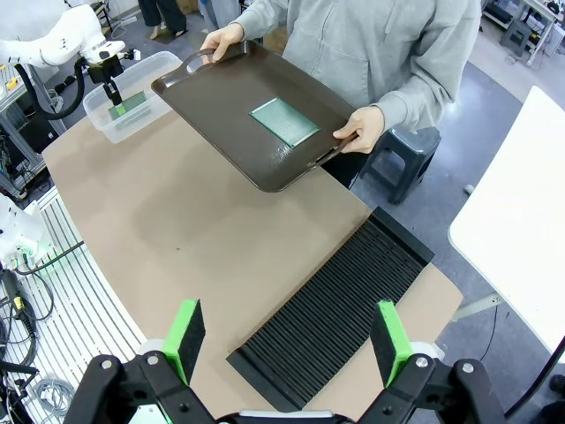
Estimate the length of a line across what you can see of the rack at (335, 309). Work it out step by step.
Physical size ≈ 18.0 cm
Edges: (305, 283), (364, 342)
Size in pixels = sqrt((364 - 305)^2 + (342 - 283)^2) = 83 px
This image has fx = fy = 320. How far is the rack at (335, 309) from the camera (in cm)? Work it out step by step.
Distance = focal length * physical size / size in pixels = 320 * 18.0 / 83 = 69.4 cm
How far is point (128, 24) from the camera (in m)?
2.568
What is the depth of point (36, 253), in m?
0.806
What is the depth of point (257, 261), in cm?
70.7
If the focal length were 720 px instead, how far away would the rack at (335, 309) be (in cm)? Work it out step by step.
Distance = focal length * physical size / size in pixels = 720 * 18.0 / 83 = 156.1 cm
